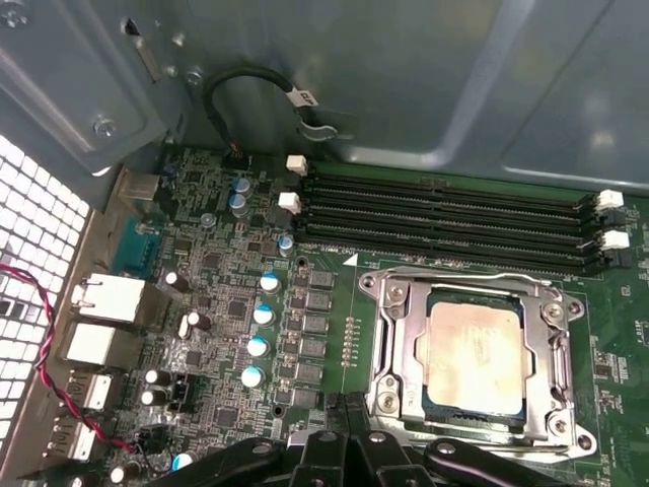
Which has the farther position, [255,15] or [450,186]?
[450,186]

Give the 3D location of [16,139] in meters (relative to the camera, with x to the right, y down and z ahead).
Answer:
(-0.093, -0.033, 0.121)

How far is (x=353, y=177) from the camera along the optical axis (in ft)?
0.67

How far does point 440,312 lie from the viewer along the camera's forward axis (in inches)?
6.88

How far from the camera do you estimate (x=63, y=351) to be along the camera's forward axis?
0.492ft

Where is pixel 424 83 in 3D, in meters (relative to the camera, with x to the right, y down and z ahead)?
(0.040, -0.065, 0.158)

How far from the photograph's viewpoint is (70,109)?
0.13m

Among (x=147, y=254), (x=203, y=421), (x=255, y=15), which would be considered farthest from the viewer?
(x=147, y=254)

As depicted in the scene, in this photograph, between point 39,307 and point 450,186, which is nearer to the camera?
point 39,307

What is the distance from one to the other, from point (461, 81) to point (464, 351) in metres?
0.11

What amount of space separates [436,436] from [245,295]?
101 millimetres

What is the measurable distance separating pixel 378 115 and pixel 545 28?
7.0 cm

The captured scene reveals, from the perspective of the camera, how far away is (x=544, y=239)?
190 millimetres

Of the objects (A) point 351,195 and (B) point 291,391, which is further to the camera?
(A) point 351,195

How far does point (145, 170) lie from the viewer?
0.636ft

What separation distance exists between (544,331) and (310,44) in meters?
0.15

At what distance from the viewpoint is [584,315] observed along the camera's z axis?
181 mm

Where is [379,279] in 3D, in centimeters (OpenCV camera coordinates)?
(2.6, 1.5, 18.6)

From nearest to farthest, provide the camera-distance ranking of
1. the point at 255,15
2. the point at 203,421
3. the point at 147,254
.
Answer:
the point at 255,15 → the point at 203,421 → the point at 147,254

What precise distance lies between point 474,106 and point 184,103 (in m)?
0.12

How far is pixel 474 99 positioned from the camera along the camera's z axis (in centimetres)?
16.0

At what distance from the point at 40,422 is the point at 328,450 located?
114 millimetres

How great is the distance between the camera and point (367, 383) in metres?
0.17
